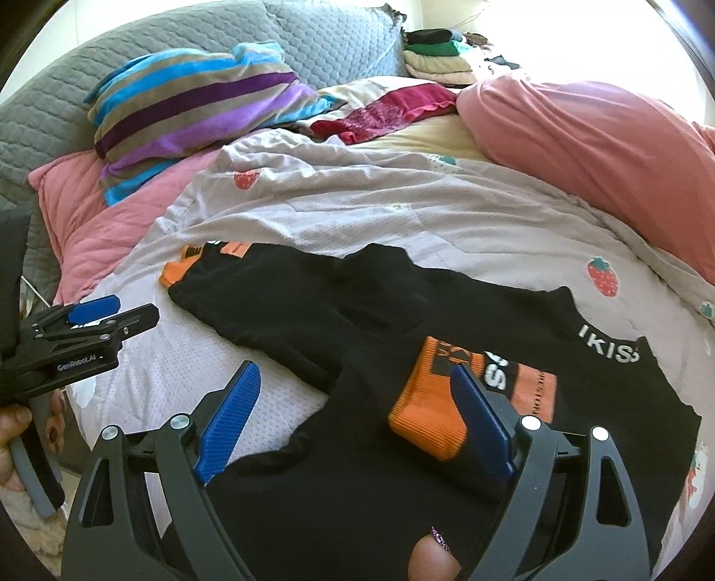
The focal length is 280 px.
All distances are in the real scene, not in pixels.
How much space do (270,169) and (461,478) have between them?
488mm

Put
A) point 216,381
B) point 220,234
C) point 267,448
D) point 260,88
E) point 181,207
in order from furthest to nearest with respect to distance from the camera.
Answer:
point 260,88 > point 181,207 > point 220,234 > point 216,381 > point 267,448

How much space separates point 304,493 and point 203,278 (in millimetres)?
267

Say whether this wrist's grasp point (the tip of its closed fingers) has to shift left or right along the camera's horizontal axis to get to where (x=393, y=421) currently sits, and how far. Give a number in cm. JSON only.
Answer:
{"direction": "right", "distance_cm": 2.3}

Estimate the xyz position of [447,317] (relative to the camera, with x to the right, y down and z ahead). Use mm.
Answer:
(79, 21, 229)

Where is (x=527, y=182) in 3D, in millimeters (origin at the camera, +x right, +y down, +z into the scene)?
(297, -193, 379)

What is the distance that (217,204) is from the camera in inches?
15.96

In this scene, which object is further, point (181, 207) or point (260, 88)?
point (260, 88)

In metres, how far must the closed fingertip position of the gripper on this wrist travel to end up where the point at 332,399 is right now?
0.06

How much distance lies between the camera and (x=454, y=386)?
109 mm

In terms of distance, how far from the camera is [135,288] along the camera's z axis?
1.011 feet

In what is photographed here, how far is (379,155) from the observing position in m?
0.45

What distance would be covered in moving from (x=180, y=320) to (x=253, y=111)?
18.92 inches

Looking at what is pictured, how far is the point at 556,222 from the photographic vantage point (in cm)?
31.2

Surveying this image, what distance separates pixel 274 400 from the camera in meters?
0.19

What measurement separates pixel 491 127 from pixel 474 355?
460mm

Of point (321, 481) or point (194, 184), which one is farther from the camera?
point (194, 184)

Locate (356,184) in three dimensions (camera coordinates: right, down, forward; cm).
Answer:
(0.1, -16.6, 39.5)

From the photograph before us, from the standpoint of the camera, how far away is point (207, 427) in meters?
0.07

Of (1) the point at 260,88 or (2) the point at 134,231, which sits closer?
(2) the point at 134,231

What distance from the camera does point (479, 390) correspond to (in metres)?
0.09

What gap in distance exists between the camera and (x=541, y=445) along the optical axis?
56 mm

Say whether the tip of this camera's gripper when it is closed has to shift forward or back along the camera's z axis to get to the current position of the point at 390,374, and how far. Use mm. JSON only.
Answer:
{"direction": "forward", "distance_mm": 63}

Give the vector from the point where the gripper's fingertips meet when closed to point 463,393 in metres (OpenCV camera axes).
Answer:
(0.042, 0.003, -0.030)

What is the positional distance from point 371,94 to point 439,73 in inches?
40.79

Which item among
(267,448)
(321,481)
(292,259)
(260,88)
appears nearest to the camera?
(321,481)

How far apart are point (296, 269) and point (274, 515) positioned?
24.0 centimetres
